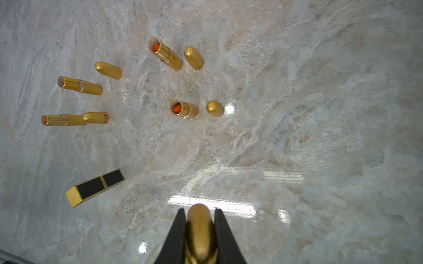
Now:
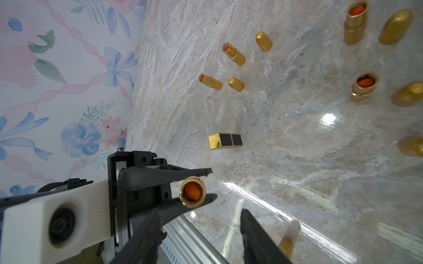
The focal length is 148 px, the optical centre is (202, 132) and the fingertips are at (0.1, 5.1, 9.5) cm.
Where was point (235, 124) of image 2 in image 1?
[112, 159]
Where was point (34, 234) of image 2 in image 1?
out of view
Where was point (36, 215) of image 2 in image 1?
out of view
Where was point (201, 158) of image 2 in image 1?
[88, 208]
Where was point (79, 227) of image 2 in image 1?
out of view
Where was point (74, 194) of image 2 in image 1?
out of view
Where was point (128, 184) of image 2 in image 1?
out of view
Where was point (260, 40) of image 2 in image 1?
[103, 70]
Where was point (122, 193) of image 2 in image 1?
out of view
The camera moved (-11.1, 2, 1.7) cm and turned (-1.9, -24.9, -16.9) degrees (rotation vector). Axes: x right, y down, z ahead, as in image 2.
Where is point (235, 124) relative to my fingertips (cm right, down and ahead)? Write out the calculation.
Match in image 1: (112, 159)
Lens distortion: small
With the camera's turn undone = (112, 159) rotated by (1.9, 24.9, 16.9) degrees = (182, 136)
Disparity in x = 182 - 235 = -53 px
Pixels from centre = 182 - 202 = -20 px
Depth = (focal length · move right - pixels from centre · move ahead) / disparity = (148 · (-11.1) - (-20) · 1.7) / (-53) = (-1642.8 - (-34)) / (-53) = -1608.8 / (-53) = 30.4 cm
Right of the camera = (x - centre x) · depth / focal length = (235 - 202) · 30.4 / 148 = 6.8 cm
Down from the camera = (y - centre y) · depth / focal length = (124 - 132) · 30.4 / 148 = -1.6 cm
From the fingertips = (right, down, depth) - fingertips = (6.8, -1.6, 30.4) - (0.1, 5.1, 9.5) = (6.7, -6.7, 20.9) cm
Would the fingertips close on that exact spot? no
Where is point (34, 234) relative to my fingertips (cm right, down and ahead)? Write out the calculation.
Match in image 1: out of view, so can't triangulate
Depth by eye ≈ 7.9 cm
Right of the camera ≈ -9.0 cm
Down from the camera ≈ 5.1 cm
From the fingertips = (right, down, depth) - fingertips = (-9.0, 5.1, 7.9) - (0.1, 5.1, 9.5) = (-9.1, 0.0, -1.6) cm
Would the fingertips close on that exact spot? no
